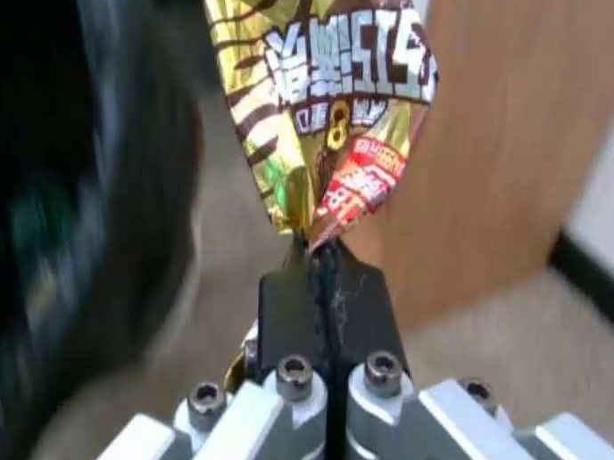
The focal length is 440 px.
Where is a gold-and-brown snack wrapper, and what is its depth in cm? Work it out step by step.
Pixel: (328, 66)
Opposite edges: (227, 103), (427, 43)
Apparent span = sqrt((427 - 227)^2 + (103 - 43)^2) = 209 px
Real span ≈ 5.8 cm
Distance = focal length * real span / apparent span = 440 * 5.8 / 209 = 12.2 cm
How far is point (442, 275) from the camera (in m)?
0.554
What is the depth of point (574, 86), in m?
0.488
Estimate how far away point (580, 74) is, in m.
0.482
